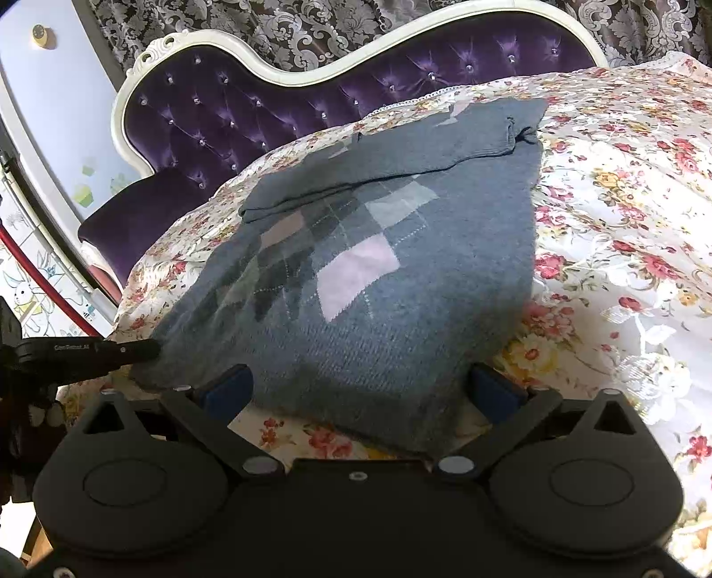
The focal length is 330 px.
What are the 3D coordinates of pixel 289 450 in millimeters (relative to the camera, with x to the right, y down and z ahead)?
(-34, 77, 147)

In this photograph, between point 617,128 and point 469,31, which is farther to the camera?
point 469,31

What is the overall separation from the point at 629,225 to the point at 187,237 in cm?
63.3

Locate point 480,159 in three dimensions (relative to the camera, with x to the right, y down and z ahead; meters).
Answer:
(0.111, -0.121, 0.275)

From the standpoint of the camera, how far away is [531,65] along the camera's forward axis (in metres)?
0.481

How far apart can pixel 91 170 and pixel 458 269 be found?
1.065 metres

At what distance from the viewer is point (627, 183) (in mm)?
192

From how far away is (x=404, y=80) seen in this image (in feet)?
1.968

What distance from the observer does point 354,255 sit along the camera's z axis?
228 mm

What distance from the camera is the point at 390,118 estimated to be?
55.4 centimetres

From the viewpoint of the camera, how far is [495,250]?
0.175 meters

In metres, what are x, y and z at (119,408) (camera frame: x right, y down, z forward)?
(-0.063, 0.031, 0.066)

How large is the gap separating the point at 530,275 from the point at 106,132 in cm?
114.0

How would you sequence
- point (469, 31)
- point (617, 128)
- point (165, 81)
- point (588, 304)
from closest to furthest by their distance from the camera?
point (588, 304) < point (617, 128) < point (469, 31) < point (165, 81)

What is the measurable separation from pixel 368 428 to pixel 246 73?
0.891m

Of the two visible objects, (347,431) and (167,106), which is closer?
(347,431)

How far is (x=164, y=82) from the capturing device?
0.664 meters

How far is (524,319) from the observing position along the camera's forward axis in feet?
0.465

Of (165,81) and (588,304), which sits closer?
(588,304)

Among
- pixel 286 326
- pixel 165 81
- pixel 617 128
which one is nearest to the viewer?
pixel 286 326

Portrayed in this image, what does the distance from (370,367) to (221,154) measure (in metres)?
0.843

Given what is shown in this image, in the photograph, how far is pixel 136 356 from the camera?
238 millimetres

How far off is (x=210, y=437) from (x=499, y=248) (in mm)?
167
